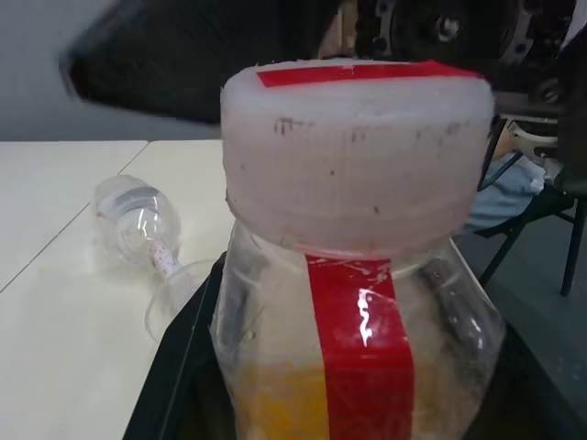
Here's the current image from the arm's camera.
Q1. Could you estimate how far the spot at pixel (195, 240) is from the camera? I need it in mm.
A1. around 355 mm

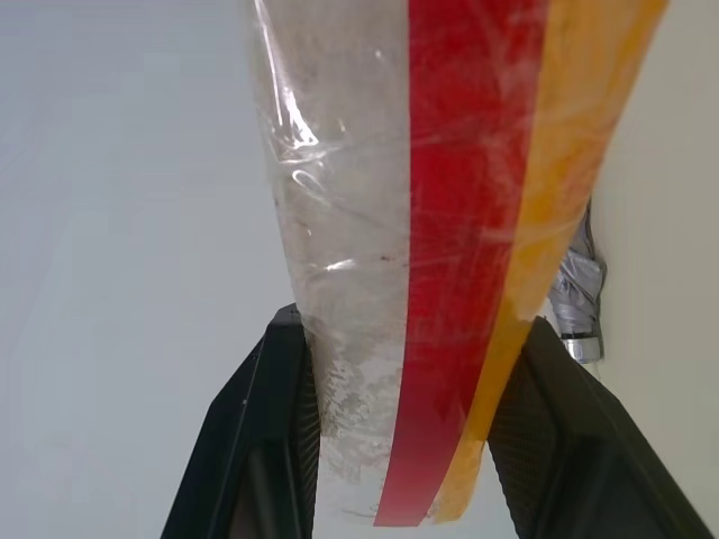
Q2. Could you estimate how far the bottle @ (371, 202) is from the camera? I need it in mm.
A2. around 59 mm

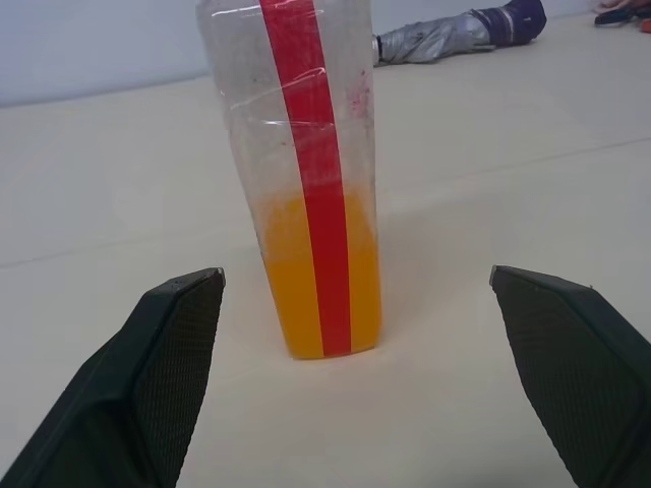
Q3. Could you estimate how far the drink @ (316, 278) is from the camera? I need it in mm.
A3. around 147 mm

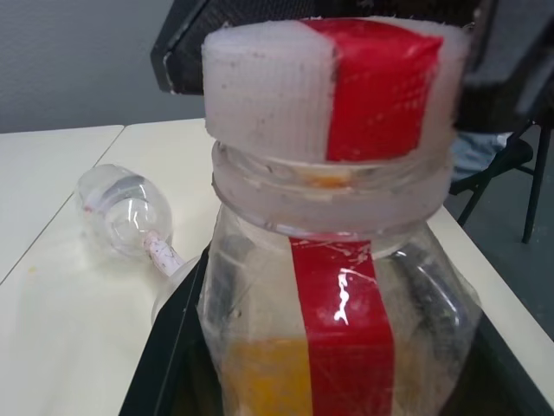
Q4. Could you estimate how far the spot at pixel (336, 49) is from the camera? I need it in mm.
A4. around 59 mm

